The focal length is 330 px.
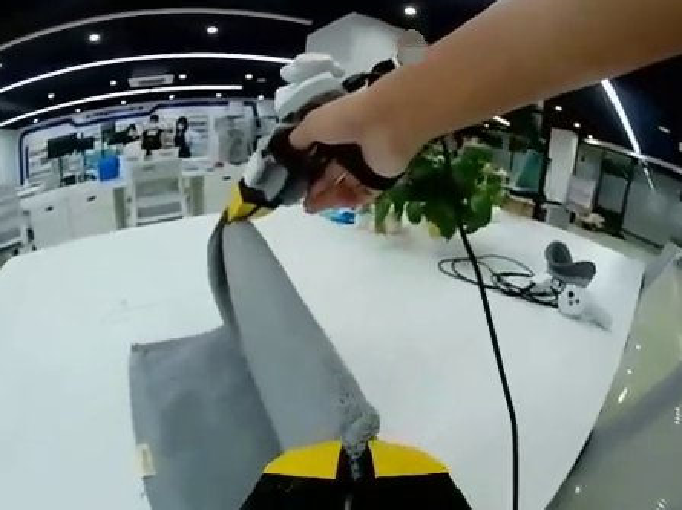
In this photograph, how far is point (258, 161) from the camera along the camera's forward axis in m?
0.310

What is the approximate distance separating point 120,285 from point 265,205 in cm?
39.2

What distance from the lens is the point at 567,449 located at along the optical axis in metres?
0.240

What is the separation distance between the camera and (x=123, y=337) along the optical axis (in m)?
0.374

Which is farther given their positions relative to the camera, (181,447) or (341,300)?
(341,300)

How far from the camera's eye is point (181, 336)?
400 millimetres

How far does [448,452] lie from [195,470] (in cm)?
23.5

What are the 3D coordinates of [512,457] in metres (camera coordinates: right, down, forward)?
(0.169, 0.199, 0.244)

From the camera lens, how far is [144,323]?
0.416 metres

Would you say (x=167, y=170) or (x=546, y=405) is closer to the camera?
(x=546, y=405)

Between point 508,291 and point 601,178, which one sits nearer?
point 508,291

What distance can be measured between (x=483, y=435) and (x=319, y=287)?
38.6cm

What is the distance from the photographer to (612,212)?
459.7 cm

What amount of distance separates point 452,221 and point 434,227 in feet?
0.174

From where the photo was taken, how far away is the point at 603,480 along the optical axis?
0.564ft

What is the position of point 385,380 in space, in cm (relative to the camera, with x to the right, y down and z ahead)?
(5.1, 14.7, 35.9)

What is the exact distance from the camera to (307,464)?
0.083m

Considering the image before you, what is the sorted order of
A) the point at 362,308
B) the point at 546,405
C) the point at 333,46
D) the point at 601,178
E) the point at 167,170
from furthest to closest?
the point at 601,178
the point at 333,46
the point at 167,170
the point at 362,308
the point at 546,405

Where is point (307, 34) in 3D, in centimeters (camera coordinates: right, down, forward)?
(-56.0, -321.9, 391.5)

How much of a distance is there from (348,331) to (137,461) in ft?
1.080

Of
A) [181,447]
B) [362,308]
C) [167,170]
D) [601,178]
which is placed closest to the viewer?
[181,447]

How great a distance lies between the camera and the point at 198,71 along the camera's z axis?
500.4 cm

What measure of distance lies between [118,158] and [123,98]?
3706 millimetres
